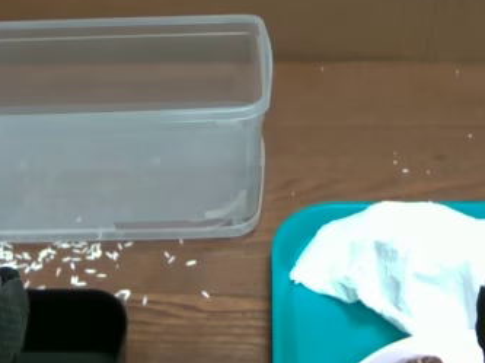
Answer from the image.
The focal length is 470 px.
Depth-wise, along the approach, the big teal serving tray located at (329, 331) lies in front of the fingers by 11.9 cm.
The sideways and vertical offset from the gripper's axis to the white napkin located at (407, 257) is 8.5 cm right and 10.9 cm down.
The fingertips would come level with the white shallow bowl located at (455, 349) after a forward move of 9.5 cm.
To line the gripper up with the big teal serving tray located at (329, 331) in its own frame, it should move 4.3 cm right and 15.1 cm down.
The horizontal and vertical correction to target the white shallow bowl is 10.2 cm right and 13.5 cm down.
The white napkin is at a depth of 26.4 cm.
